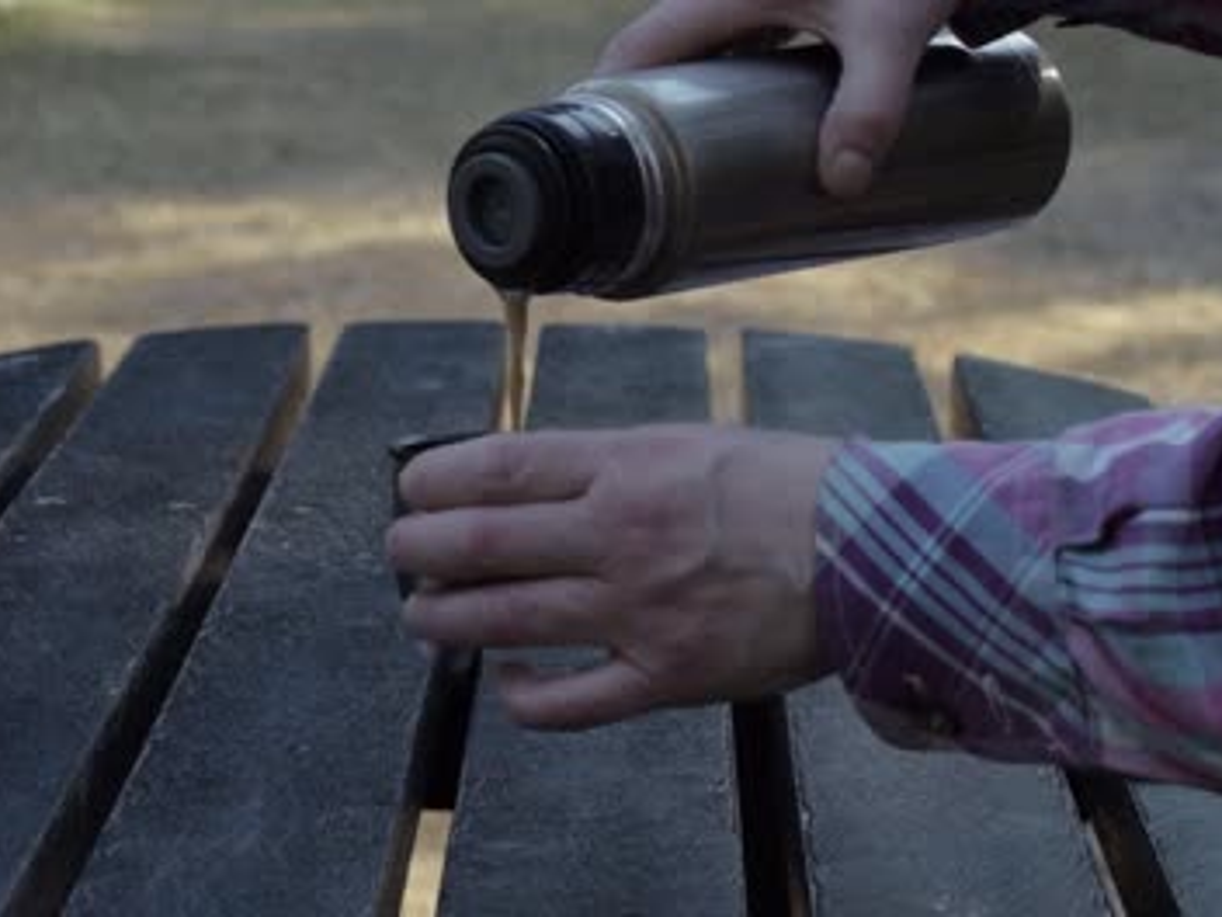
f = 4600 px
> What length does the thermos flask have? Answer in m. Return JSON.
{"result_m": 0.22}
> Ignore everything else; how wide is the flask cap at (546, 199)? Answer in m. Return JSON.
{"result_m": 0.06}
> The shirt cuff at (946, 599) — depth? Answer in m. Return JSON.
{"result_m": 1.44}
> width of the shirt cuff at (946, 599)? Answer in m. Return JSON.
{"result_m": 0.08}
